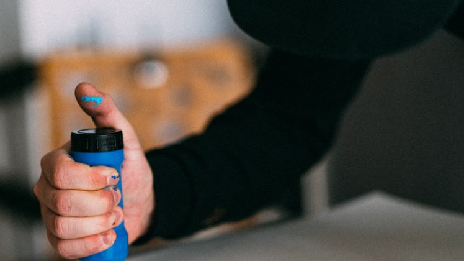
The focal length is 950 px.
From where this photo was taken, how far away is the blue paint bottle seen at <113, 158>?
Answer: Roughly 28.8 in from the viewpoint.
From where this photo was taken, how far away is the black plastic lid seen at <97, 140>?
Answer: Roughly 28.4 in from the viewpoint.
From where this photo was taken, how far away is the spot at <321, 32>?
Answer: Roughly 27.6 in from the viewpoint.
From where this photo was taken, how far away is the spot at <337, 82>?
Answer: Roughly 37.9 in from the viewpoint.
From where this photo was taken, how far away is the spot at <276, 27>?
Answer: Roughly 27.8 in from the viewpoint.
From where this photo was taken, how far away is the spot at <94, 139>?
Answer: Roughly 28.4 in from the viewpoint.
